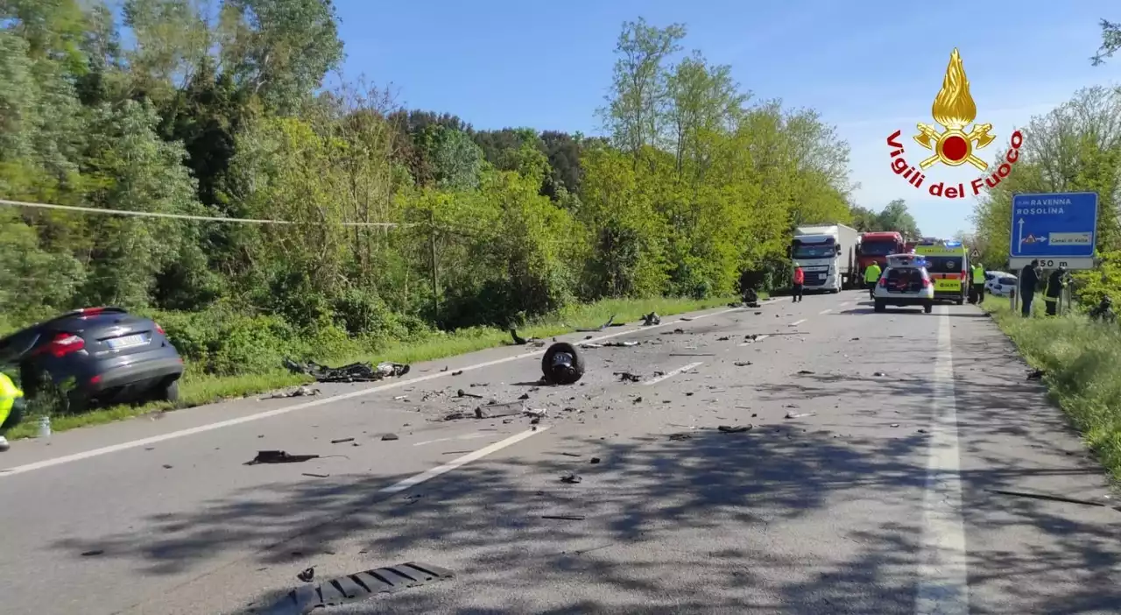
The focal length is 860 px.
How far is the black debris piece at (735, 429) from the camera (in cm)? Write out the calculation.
Endpoints: (717, 428), (753, 427)
True span ≈ 37.3 cm
Span in the image = √((753 − 717)² + (428 − 427)²) = 36 px
Distance from the camera = focal length × true span / span in the image = 860 × 37.3 / 36 = 891.1 cm
